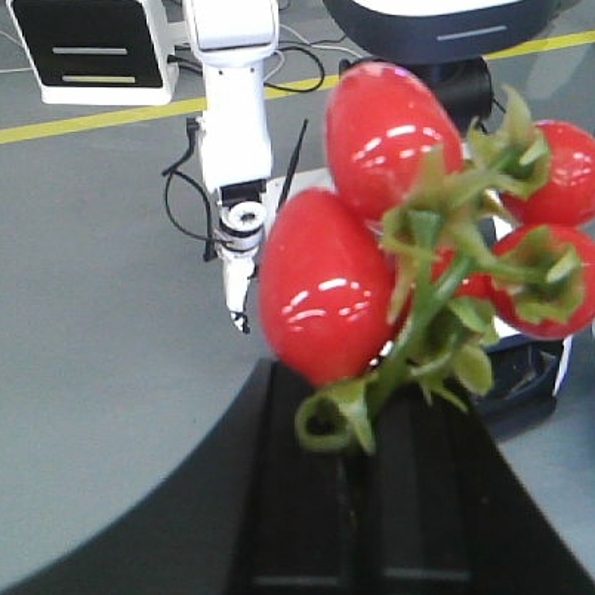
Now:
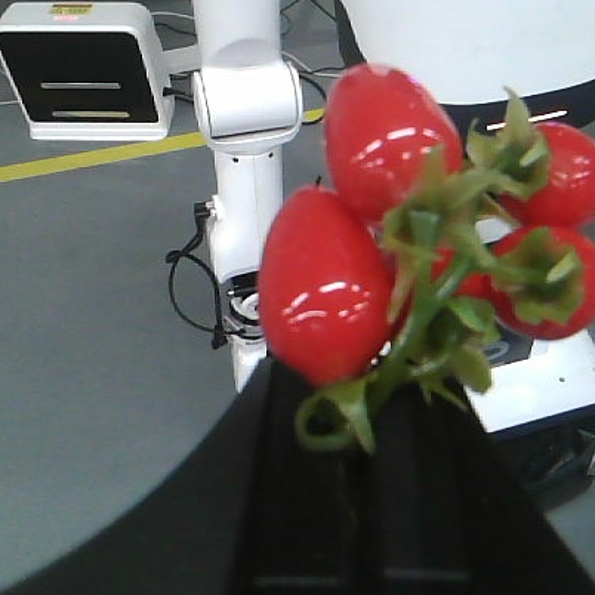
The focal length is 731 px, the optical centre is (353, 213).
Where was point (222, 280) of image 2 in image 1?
[211, 190]
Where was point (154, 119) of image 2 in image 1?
[159, 84]
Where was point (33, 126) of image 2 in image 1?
[45, 91]
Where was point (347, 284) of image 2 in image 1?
moved
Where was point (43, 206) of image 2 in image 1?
[53, 163]
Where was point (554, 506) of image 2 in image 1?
[519, 431]
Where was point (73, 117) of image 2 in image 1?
[83, 82]
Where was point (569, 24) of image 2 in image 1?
out of view
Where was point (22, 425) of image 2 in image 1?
[32, 355]
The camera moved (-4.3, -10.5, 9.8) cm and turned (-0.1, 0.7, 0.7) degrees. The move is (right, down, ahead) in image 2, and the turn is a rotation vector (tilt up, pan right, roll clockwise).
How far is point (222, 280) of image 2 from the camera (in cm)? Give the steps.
In image 1: (211, 190)
Lens distortion: small
With the camera's turn undone = (211, 190) rotated by (0.1, -0.7, -0.7) degrees = (201, 190)
Shift in y = 190 - 280 = -90 px
Pixels from centre = 190 - 213 = -23 px
Depth = (focal length × move down - pixels from centre × move ahead) / shift = (731 × (-10.5) - (-23) × 9.8) / (-90) = (-7675.5 - (-225.4)) / (-90) = -7450.1 / (-90) = 82.8 cm
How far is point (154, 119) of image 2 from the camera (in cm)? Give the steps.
In image 1: (159, 84)
Lens distortion: small
With the camera's turn undone = (159, 84) rotated by (0.1, -0.7, -0.7) degrees = (148, 85)
Shift in y = 85 - 119 = -34 px
Pixels from centre = 85 - 213 = -128 px
Depth = (focal length × move down - pixels from centre × move ahead) / shift = (731 × (-10.5) - (-128) × 9.8) / (-34) = (-7675.5 - (-1254.4)) / (-34) = -6421.1 / (-34) = 188.9 cm
